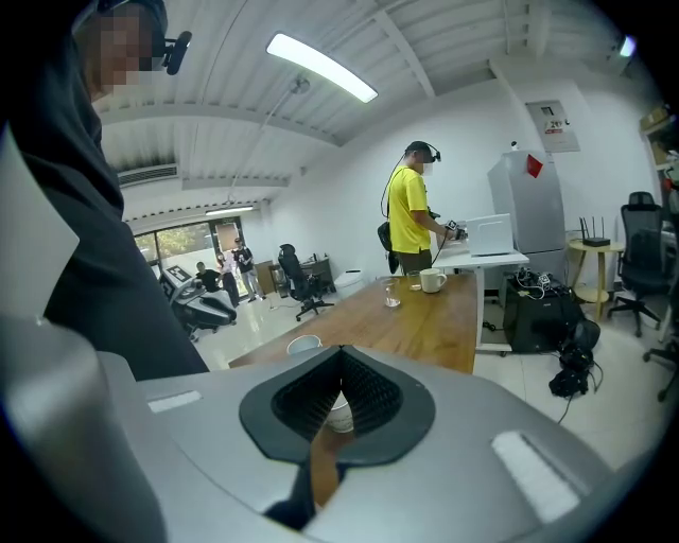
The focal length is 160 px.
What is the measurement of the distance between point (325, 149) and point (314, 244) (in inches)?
78.76

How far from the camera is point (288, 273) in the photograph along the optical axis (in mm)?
2253

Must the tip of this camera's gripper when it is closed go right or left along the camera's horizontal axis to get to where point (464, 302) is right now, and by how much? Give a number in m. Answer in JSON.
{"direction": "right", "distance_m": 0.438}

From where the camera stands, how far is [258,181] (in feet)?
10.35

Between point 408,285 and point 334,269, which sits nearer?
point 408,285

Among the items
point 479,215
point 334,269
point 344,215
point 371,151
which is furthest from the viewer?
point 334,269

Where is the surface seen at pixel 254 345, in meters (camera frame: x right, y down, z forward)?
(-1.214, 1.052, 1.878)

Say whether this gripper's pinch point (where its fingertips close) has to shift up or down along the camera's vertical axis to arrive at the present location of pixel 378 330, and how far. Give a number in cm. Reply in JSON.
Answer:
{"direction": "down", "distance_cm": 14.7}

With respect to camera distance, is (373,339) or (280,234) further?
(280,234)

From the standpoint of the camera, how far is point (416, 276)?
747 mm

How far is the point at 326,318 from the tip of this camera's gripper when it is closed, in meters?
0.58

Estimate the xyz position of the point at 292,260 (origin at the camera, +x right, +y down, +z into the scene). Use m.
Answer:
(-0.713, -0.101, 2.155)

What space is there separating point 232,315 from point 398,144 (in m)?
2.57

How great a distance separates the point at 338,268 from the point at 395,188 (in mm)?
2304

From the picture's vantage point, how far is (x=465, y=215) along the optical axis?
1.56 metres

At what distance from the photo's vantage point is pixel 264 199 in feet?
14.93

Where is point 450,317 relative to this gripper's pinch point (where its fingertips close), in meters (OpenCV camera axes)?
(0.340, 0.104, 0.329)

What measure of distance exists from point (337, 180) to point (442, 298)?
9.084ft

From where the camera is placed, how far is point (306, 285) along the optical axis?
2239 millimetres

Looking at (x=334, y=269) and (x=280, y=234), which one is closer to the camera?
(x=334, y=269)

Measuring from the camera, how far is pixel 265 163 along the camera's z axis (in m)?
2.68

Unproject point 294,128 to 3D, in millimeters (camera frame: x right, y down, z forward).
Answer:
(-702, -1974, 1799)

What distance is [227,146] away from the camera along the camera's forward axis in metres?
1.81

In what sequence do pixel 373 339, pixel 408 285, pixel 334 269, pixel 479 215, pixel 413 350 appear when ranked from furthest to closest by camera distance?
pixel 334 269
pixel 479 215
pixel 408 285
pixel 373 339
pixel 413 350

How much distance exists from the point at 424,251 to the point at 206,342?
3.37 m

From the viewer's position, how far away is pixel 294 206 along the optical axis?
147.81 inches

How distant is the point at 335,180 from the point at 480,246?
2580 millimetres
